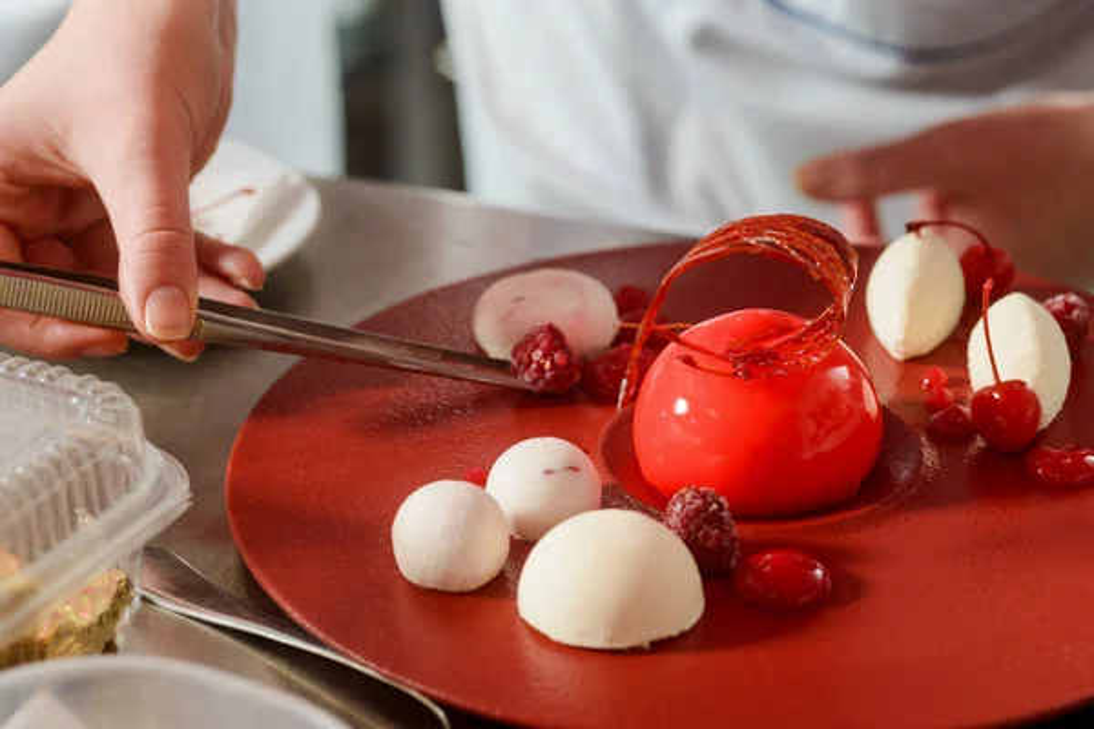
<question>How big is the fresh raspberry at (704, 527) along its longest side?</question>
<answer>23 mm.</answer>
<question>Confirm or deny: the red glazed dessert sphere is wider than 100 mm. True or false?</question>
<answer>False.</answer>
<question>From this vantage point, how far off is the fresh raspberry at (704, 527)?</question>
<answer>527 mm.</answer>
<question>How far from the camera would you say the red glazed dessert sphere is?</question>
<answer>564 mm.</answer>
